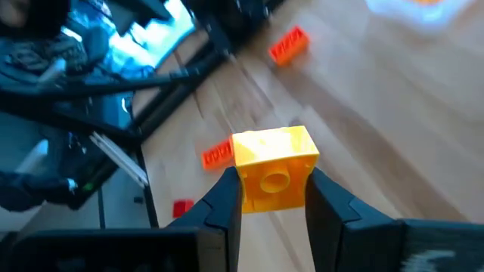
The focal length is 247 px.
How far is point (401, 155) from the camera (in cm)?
28.7
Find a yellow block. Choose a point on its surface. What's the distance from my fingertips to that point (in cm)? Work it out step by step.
Where the fingertips would meet: pixel (270, 178), depth ≈ 10.9 cm
Yellow block: pixel (274, 168), depth ≈ 9.5 cm
Forward = object depth - fingertip depth = 9.5 - 10.9 = -1.4 cm
Right of the fingertips ≈ 0.0 cm
Down from the fingertips ≈ -0.6 cm
Distance = sqrt(forward^2 + right^2 + down^2) = sqrt((-1.4)^2 + 0.0^2 + (-0.6)^2) = 1.5 cm
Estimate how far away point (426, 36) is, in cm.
31.2
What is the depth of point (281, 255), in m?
0.327
